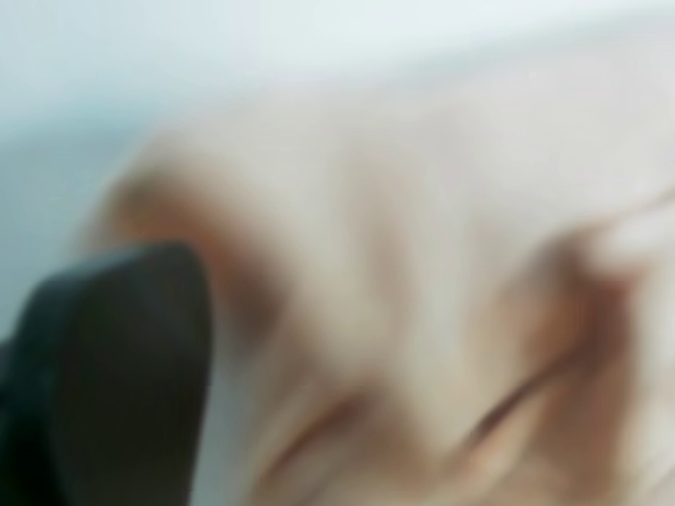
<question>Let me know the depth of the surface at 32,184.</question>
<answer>16.4 centimetres</answer>
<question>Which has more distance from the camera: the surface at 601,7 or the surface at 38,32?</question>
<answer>the surface at 601,7</answer>
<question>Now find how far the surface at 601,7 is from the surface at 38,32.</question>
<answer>12.0 centimetres</answer>
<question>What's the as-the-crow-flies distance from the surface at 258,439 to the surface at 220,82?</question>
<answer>6.7 centimetres</answer>
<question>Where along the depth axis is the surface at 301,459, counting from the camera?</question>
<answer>16.7 centimetres</answer>
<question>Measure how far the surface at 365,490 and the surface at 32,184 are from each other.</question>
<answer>7.9 centimetres</answer>
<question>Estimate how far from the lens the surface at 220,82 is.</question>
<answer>17.7 centimetres</answer>
